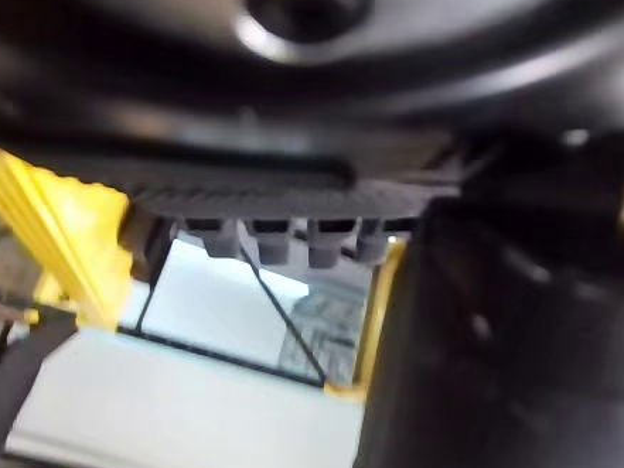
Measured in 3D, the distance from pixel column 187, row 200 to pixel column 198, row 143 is 2.3 cm.
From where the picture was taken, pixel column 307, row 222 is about 10.7 cm away.
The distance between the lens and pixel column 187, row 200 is 7.9 cm.
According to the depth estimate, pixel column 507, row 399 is 4.5 cm from the camera.
